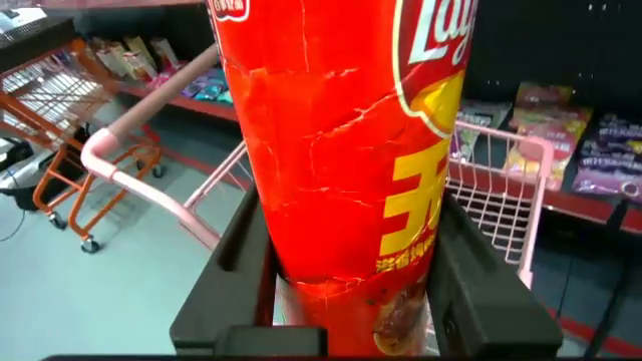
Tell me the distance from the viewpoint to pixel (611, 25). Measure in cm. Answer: ~65.1 cm.
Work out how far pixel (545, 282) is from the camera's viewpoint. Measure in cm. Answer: ~89.9 cm.
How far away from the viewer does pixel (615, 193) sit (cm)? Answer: ~59.1 cm.
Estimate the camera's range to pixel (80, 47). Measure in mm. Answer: ~1418 mm.
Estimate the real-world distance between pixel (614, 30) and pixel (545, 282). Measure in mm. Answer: ~630 mm.
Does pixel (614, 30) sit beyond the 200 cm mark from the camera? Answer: No.
